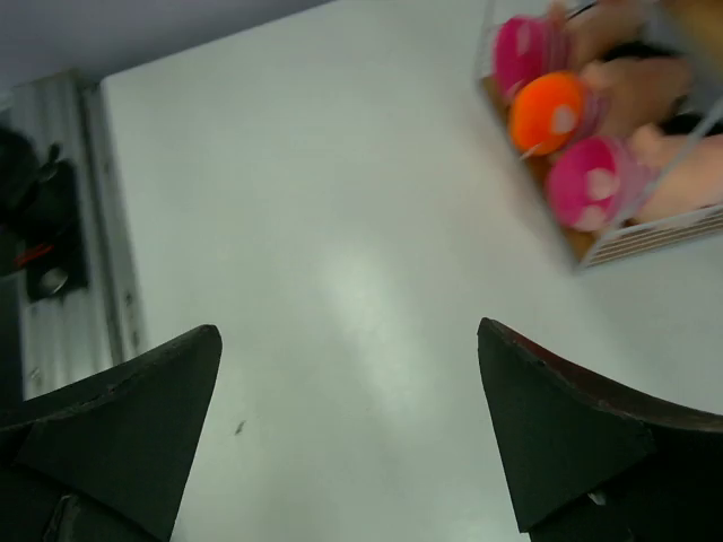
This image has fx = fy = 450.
Prompt: Distance the end effector must still advance to come level with the wooden board at pixel column 581, row 242? Answer in m. Digits only.
Response: 0.242

